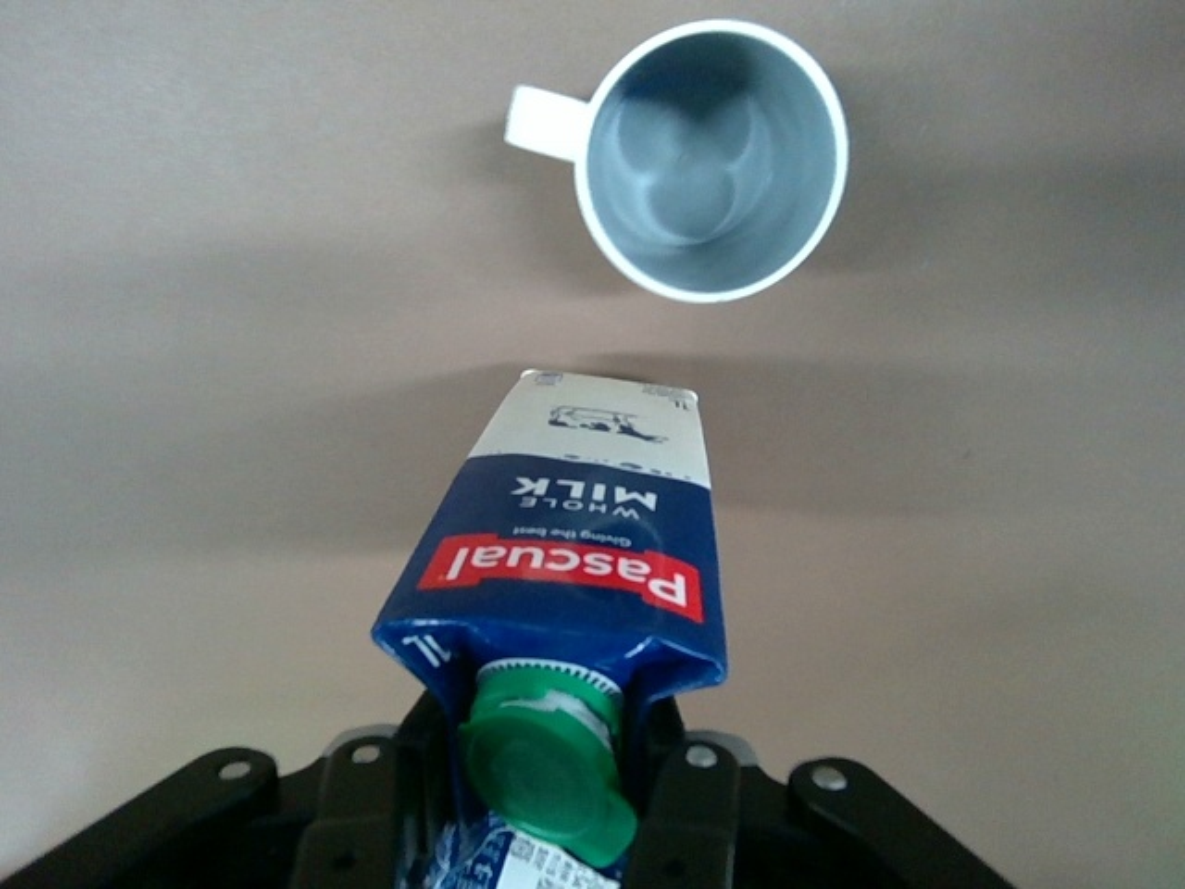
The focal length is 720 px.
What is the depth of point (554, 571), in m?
0.148
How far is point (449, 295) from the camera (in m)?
0.336
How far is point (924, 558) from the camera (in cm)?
38.6
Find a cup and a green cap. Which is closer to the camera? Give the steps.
Cup: pixel (706, 149), depth: about 30.4 cm
Green cap: pixel (541, 730), depth: about 12.5 cm
Comparison: 12.5 < 30.4
Answer: green cap
